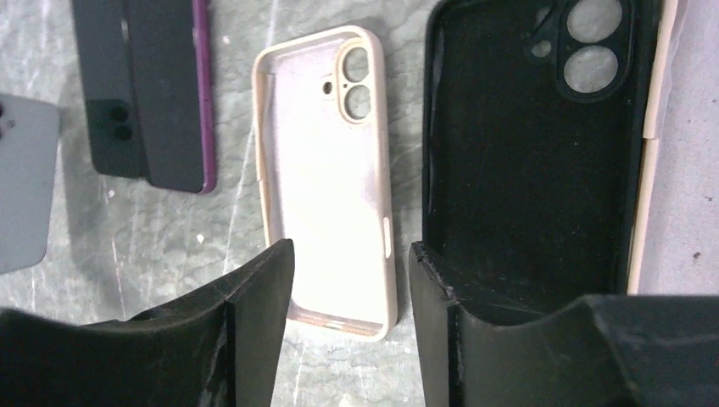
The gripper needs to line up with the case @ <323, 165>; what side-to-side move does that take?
left by 0.7in
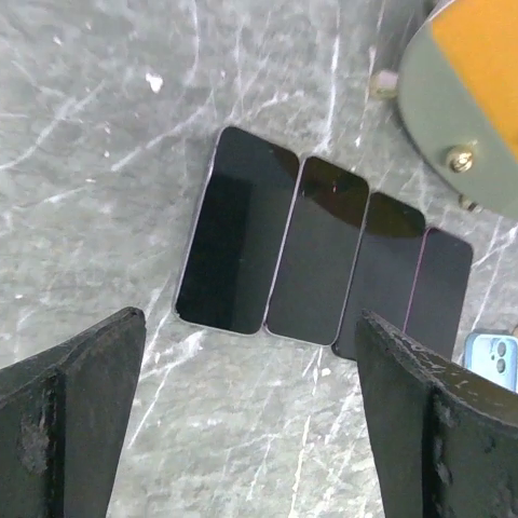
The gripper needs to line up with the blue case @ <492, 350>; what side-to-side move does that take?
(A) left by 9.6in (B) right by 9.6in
(B)
